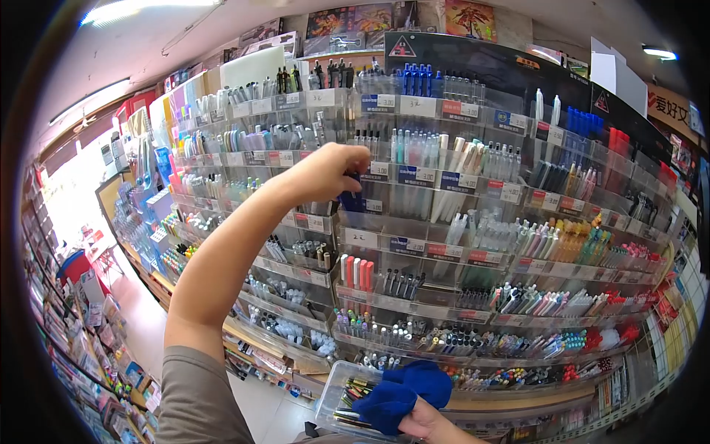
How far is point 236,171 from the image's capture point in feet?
1.507

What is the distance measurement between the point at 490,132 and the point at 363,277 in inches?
13.58

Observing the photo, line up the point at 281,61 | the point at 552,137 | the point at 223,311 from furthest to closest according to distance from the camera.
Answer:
the point at 281,61 > the point at 552,137 > the point at 223,311

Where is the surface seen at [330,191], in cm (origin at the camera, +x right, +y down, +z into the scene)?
(-4.6, -3.7, 26.9)

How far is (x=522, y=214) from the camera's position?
1.046 feet

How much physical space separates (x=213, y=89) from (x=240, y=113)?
0.721 feet

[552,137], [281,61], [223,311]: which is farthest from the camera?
[281,61]

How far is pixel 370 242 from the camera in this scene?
0.369m

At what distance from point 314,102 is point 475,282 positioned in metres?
0.437

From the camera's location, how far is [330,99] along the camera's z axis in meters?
0.339

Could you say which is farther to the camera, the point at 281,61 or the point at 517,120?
the point at 281,61

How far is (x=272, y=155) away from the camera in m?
0.384

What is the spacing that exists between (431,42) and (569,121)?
271mm

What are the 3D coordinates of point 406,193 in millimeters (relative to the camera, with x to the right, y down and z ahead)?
(60, -47, 358)

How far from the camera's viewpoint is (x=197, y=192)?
0.465 m

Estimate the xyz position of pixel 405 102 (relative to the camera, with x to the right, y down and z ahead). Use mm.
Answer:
(56, -183, 309)

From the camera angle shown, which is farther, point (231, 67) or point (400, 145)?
point (231, 67)

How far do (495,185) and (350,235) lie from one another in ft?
0.795

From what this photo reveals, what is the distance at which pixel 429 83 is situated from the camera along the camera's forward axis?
0.289 m

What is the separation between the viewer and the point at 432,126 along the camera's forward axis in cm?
34.3

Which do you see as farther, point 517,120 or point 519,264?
point 519,264

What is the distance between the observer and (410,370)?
38.3 centimetres

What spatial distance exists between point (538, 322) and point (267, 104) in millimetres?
667
